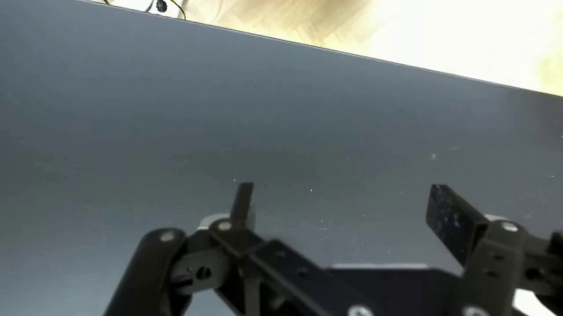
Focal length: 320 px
The distance between the camera and the spot at pixel (314,55) comes out to 42.9 centimetres.
The distance between the camera and the spot at pixel (108,57) comes out to 42.0 centimetres.
The distance between the camera and the spot at pixel (485,268) comes out to 8.7 centimetres.
The distance between the camera and the spot at pixel (292,200) comes out to 51.3 centimetres.
The distance between the camera and the spot at pixel (521,22) comes out to 126.7 centimetres.
The distance between the camera and the spot at pixel (402,263) comes out to 55.9 centimetres.
